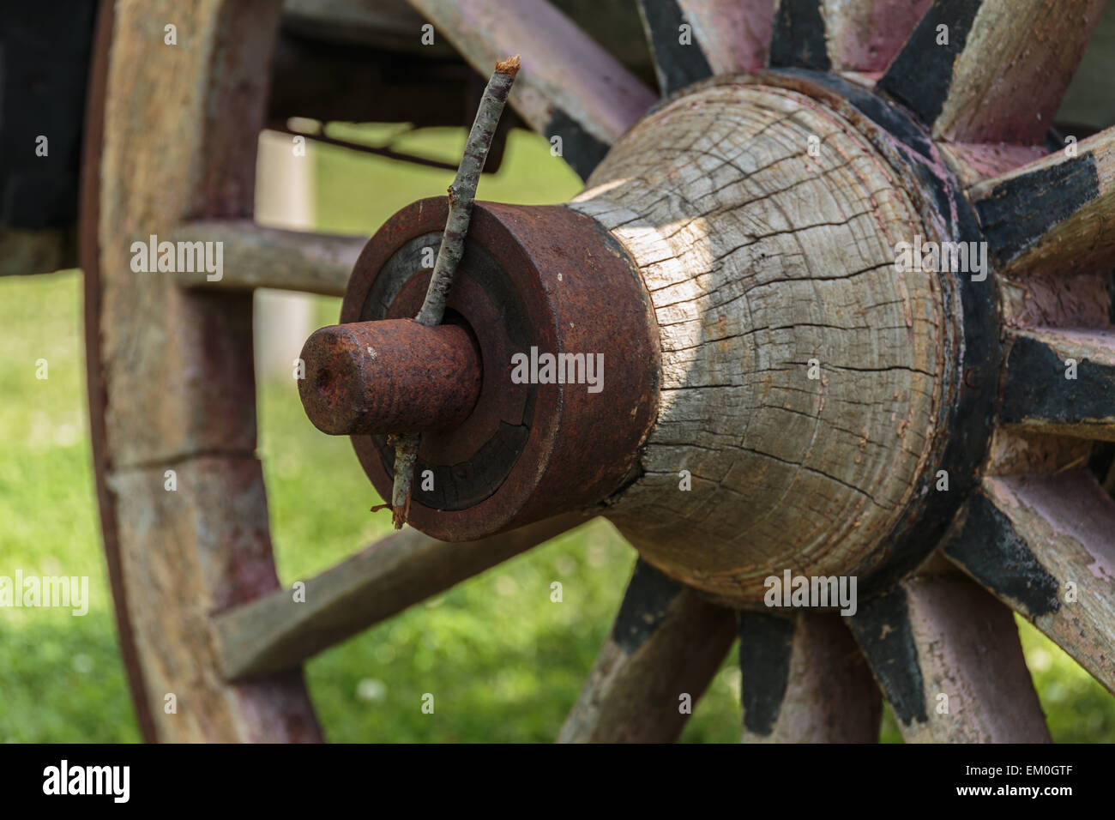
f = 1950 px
**Question:** The wooden stick at pixel 452,256 and the wooden spoke at pixel 363,593: how much farther off is the second one?
**Answer:** 32.6 centimetres

**Question:** Seen from the camera, which is farther off, the spot at 449,89 or the spot at 910,700?
**Answer:** the spot at 449,89

**Question:** What is the Euclidean distance between the wooden spoke at pixel 363,593 and the wooden stick at pixel 452,256?
**Answer:** 37.9 centimetres

**Question:** What's the length of the vector from the spot at 449,89 to the spot at 818,62?
**Answer:** 62.4 centimetres

**Question:** Could you work out the distance between the spot at 910,700 and the spot at 844,542?
**Answer:** 8.8 centimetres

**Question:** Please report the distance between the lens and the spot at 818,62.
**Answer:** 98.9 centimetres

**Question:** Could you estimate how far the spot at 844,542 is from the camera?
**Answer:** 95.0 centimetres

